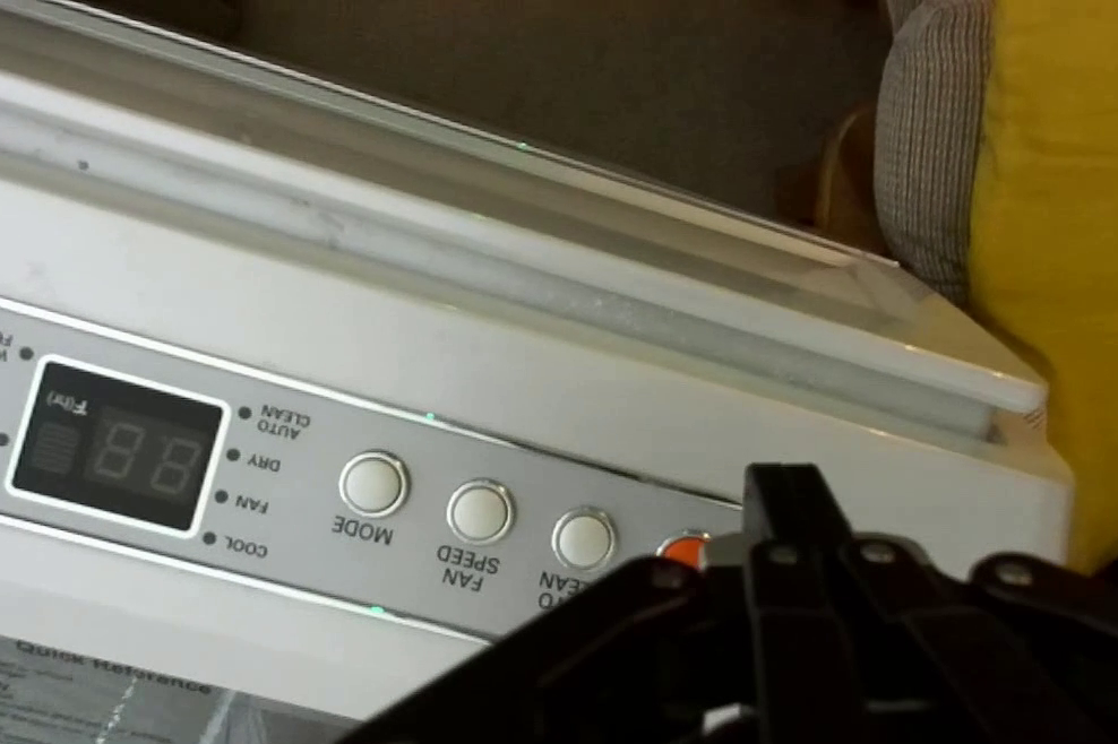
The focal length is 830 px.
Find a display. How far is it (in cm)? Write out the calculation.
Position in the image: (118, 437)
Edge pixels: (25, 422), (207, 471)
Span in the image = sqrt((207 - 25)^2 + (471 - 422)^2) = 188 px
Real span: about 4.1 cm
Depth = focal length * real span / span in the image = 830 * 4.1 / 188 = 18.1 cm
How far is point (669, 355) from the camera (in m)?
0.208
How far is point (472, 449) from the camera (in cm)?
20.0
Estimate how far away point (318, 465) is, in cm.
19.8
